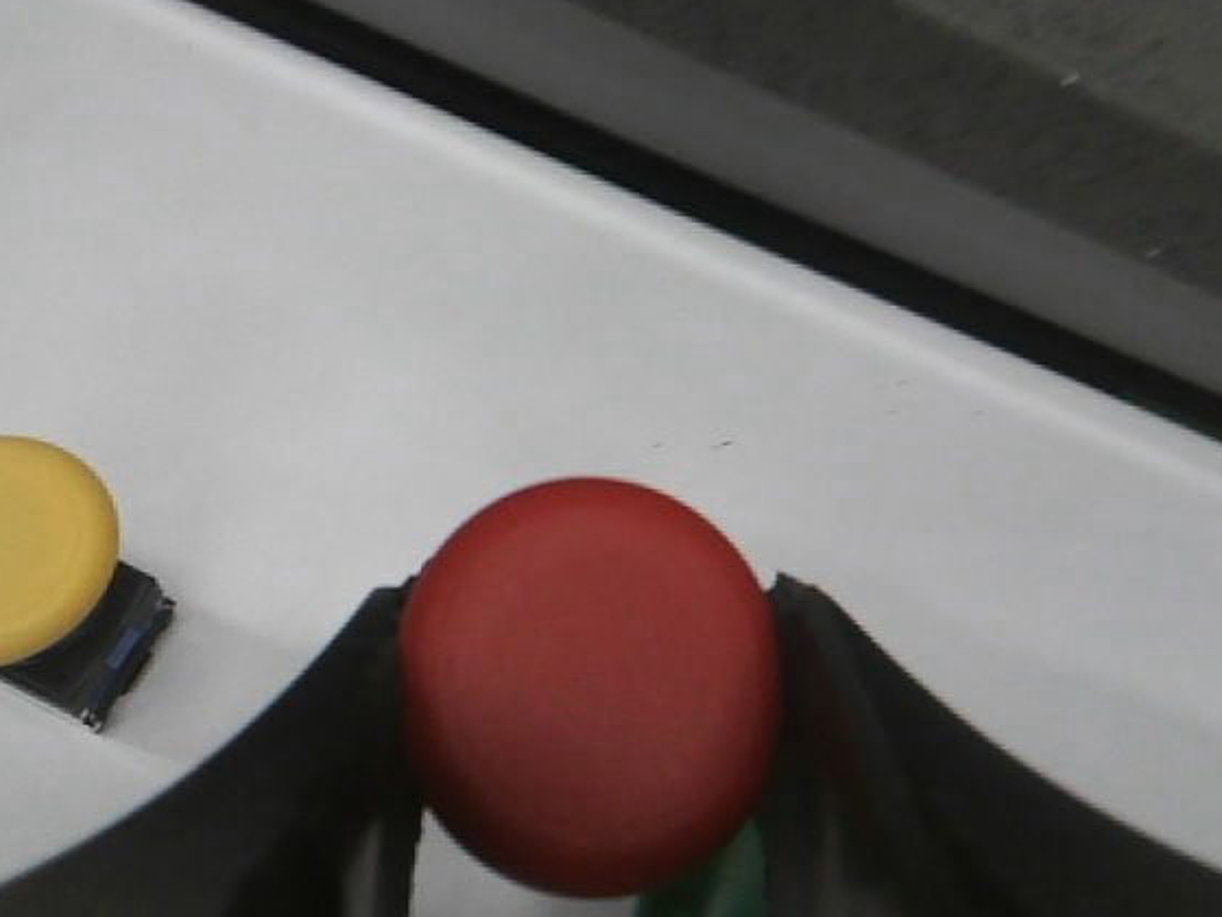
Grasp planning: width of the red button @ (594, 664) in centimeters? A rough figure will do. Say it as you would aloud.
Four centimetres.
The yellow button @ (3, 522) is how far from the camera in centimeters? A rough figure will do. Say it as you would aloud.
Seventeen centimetres.
